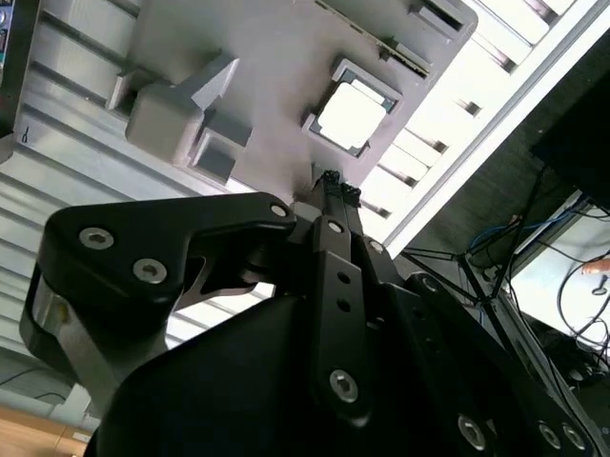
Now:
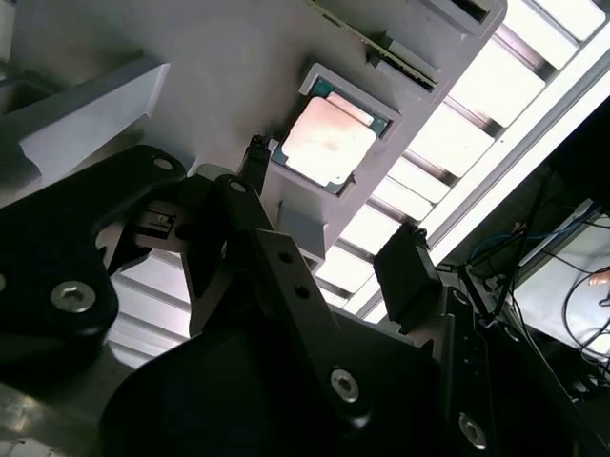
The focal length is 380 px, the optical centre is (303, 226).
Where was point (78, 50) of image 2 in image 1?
[175, 49]
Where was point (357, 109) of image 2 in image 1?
[373, 91]
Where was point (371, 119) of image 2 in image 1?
[382, 99]
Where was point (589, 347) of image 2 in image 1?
[583, 335]
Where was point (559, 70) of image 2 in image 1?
[518, 65]
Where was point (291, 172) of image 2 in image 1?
[323, 139]
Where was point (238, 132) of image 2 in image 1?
[285, 110]
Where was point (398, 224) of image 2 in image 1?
[402, 183]
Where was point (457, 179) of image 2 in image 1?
[446, 147]
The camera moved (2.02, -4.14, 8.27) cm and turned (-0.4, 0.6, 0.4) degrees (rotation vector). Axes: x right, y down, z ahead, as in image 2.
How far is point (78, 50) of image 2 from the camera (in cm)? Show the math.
Same point in image 1: (175, 49)
Lens distortion: small
Corrected for the turn = (175, 49) rotated by (0.4, -0.6, -0.4) degrees = (169, 46)
Disparity in x = 169 - 78 = 91 px
Pixels from centre = 169 - 303 = -134 px
Depth = (focal length * move right - pixels from centre * move ahead) / disparity = (380 * 2.02 - (-134) * 8.27) / 91 = (767.6 - (-1108.18)) / 91 = 1875.78 / 91 = 20.6 cm
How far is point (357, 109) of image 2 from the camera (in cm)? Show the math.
Same point in image 1: (373, 91)
Lens distortion: small
Corrected for the turn = (373, 91) rotated by (0.4, -0.6, -0.4) degrees = (368, 88)
Disparity in y = 88 - 109 = -21 px
Pixels from centre = 88 - 226 = -138 px
Depth = (focal length * move down - pixels from centre * move ahead) / disparity = (380 * (-4.14) - (-138) * 8.27) / (-21) = (-1573.2 - (-1141.26)) / (-21) = -431.94 / (-21) = 20.6 cm
